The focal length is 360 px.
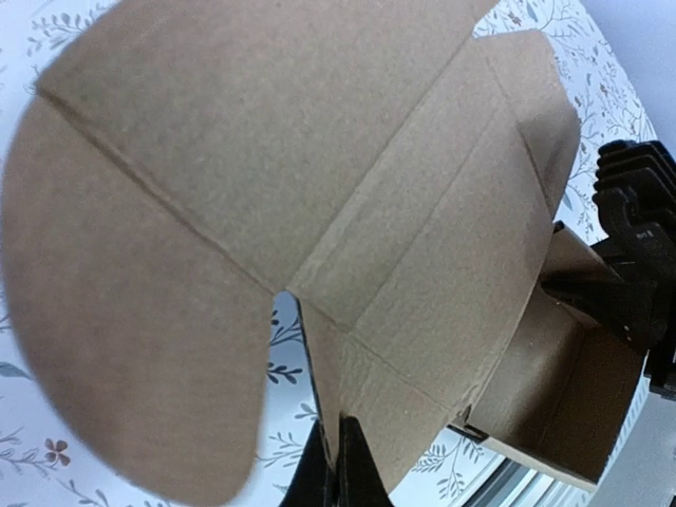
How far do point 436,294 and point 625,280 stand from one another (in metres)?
0.111

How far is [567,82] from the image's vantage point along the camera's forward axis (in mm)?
289

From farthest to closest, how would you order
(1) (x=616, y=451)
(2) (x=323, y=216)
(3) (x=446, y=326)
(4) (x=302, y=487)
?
(1) (x=616, y=451)
(3) (x=446, y=326)
(2) (x=323, y=216)
(4) (x=302, y=487)

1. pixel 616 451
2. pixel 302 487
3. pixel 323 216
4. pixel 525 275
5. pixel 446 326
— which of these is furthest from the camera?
pixel 616 451

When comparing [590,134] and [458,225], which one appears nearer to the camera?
[458,225]

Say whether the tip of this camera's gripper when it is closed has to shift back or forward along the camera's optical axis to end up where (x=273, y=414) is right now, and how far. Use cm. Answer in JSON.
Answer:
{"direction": "forward", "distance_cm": 6.2}

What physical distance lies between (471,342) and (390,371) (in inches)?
1.52

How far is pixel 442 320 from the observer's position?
0.117m

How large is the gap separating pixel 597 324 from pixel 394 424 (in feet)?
0.563

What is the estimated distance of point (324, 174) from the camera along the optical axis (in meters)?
0.096

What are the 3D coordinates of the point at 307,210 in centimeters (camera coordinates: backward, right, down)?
(-9.6, -0.7, -1.0)

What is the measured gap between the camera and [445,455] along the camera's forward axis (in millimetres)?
182

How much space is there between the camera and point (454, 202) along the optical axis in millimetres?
118

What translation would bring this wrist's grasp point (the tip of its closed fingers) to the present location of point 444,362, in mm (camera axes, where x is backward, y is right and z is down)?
(-26, 38, -12)

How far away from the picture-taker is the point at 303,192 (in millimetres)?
95

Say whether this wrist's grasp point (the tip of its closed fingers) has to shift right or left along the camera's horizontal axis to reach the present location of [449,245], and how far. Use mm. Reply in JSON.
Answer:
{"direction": "right", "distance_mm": 38}

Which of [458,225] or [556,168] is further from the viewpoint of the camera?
[556,168]

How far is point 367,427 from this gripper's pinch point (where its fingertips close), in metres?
0.014

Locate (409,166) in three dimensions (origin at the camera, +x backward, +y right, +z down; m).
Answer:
(-0.108, 0.023, -0.025)

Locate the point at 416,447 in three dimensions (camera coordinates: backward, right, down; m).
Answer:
(-0.115, 0.030, 0.072)

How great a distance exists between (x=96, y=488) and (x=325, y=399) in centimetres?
13.6

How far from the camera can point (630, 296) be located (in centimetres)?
13.4

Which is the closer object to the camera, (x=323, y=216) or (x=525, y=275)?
(x=323, y=216)

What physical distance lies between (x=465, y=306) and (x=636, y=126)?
46.8cm

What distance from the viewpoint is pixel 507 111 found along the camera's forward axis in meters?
0.128

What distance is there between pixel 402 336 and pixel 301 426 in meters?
0.084

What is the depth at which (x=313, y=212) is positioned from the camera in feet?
0.316
